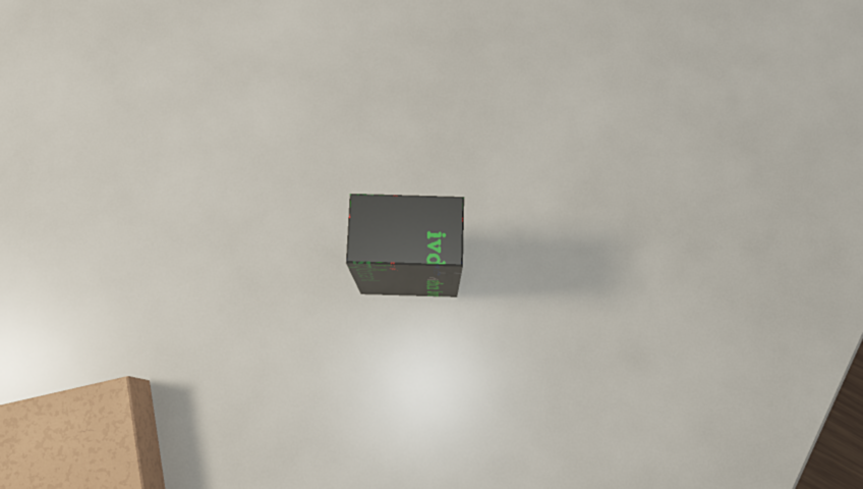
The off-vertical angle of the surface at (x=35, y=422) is 90 degrees.
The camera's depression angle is 76 degrees.
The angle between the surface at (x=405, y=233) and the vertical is 90 degrees.
